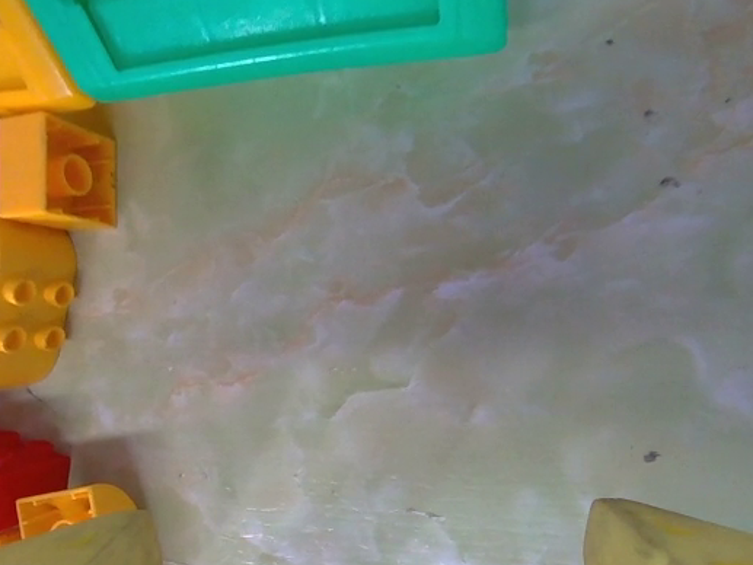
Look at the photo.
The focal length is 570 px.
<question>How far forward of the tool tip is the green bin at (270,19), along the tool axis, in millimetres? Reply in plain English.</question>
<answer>Along where the gripper points, the separation between its tips and the green bin at (270,19) is 89mm.</answer>
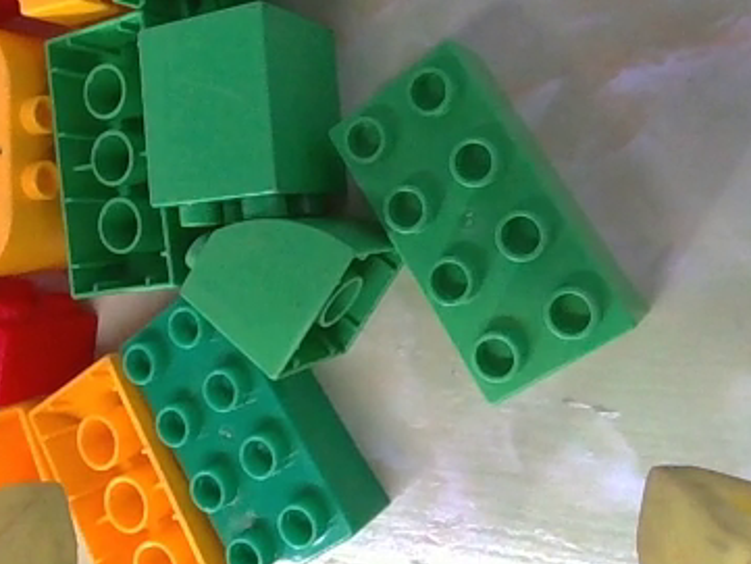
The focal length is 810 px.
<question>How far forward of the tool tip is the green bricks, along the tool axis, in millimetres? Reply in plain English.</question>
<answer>Along where the gripper points, the separation between its tips and the green bricks is 67mm.</answer>
